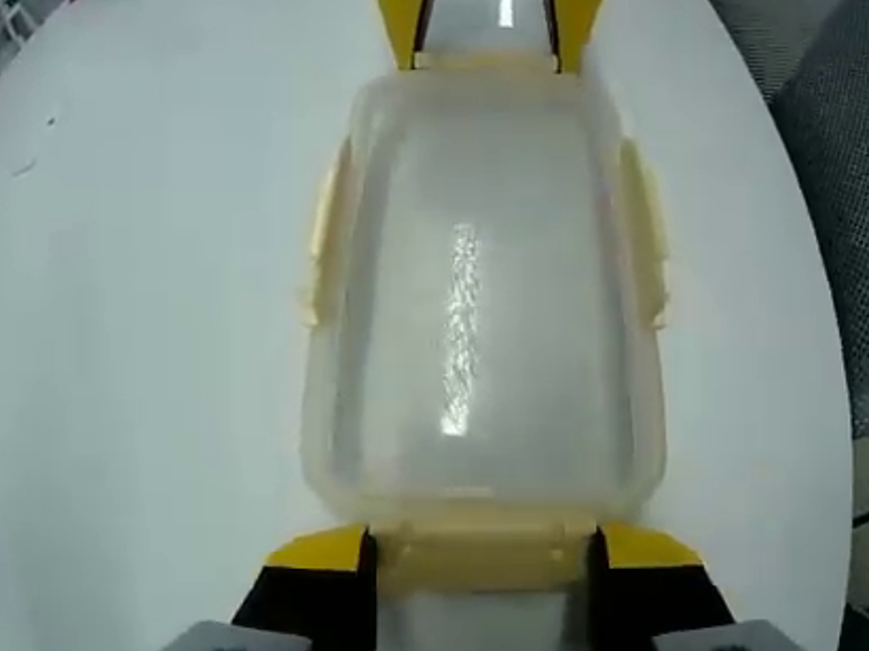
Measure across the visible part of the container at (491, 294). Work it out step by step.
True size ≈ 11.9 cm
Edges: (311, 296), (662, 296)
Size in pixels = 662 − 311 = 351 px
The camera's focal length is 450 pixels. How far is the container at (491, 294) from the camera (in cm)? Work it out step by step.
Depth = focal length × true size / size in pixels = 450 × 11.9 / 351 = 15.3 cm
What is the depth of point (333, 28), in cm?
23.6
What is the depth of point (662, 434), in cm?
14.9
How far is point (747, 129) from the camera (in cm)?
20.4
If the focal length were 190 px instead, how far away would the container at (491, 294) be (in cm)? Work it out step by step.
Depth = focal length × true size / size in pixels = 190 × 11.9 / 351 = 6.4 cm
